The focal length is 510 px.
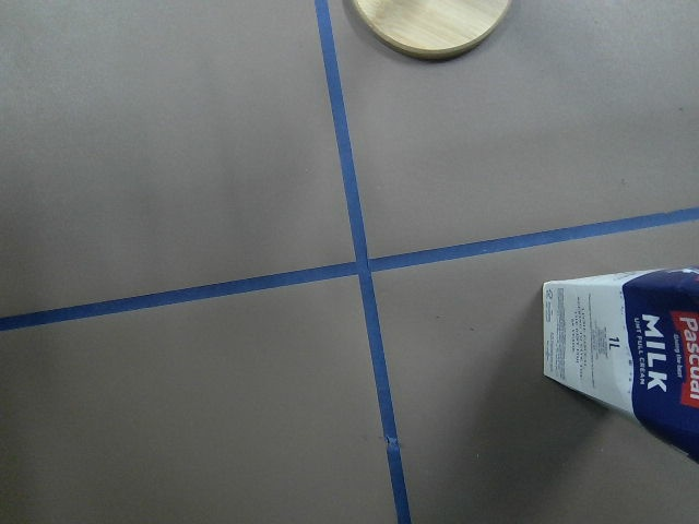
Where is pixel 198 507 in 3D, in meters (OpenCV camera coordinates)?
(-0.113, 0.180, 0.377)

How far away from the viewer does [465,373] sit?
38.1 centimetres

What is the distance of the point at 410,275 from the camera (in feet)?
1.25

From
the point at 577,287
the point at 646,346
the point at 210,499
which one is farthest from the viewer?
the point at 210,499

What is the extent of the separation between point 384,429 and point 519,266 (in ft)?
0.52

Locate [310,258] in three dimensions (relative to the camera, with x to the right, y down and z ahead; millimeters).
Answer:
(-30, -5, 382)

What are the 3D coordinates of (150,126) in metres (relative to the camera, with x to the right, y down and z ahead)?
(-0.151, -0.105, 0.383)

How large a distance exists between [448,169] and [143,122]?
23.3cm

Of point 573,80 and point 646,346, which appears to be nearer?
point 646,346

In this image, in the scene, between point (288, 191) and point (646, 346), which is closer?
point (646, 346)

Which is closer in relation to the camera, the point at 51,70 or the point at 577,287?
the point at 577,287

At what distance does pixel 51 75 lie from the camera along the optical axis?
38.4 cm

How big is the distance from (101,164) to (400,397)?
0.29 meters

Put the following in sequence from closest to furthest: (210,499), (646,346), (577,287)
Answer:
(646,346), (577,287), (210,499)

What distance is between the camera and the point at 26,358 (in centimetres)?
37.9

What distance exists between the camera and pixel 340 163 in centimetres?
38.3

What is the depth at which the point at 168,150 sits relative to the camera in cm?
38.3

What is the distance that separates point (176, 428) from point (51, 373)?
102 mm

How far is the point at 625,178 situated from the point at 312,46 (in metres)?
0.26

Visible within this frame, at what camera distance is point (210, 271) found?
381mm

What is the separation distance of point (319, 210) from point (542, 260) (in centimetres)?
17.2

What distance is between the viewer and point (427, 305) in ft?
1.25

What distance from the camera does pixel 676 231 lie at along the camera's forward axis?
383mm
